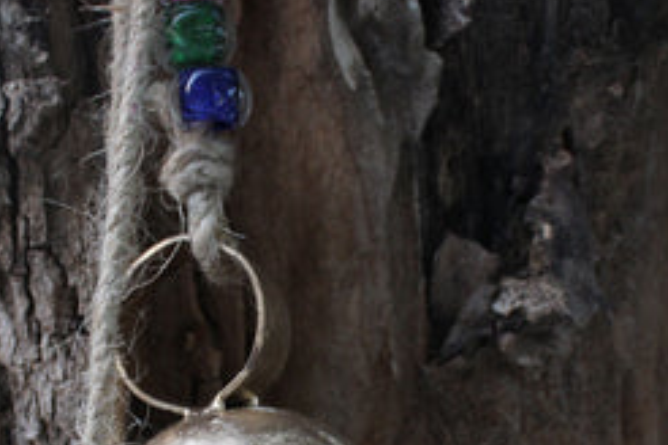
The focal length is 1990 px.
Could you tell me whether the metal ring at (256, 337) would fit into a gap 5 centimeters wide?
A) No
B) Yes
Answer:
B
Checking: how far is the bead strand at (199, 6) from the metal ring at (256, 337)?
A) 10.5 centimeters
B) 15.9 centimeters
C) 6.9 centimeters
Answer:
C
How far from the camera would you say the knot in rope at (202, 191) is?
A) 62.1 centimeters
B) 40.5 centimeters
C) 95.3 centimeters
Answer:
B
